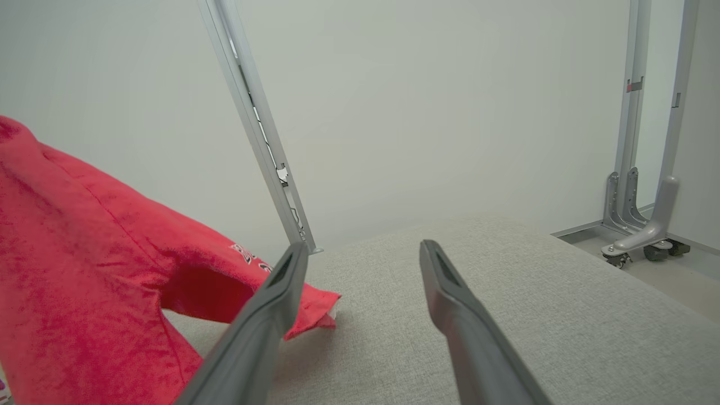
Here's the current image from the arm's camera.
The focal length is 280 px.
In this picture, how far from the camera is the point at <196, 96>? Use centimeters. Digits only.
64.2
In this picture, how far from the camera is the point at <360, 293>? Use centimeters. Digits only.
35.5
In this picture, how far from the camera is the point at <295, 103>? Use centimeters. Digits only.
68.2
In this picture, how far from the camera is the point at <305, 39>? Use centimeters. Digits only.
64.0
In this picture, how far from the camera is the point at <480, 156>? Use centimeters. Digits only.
78.5
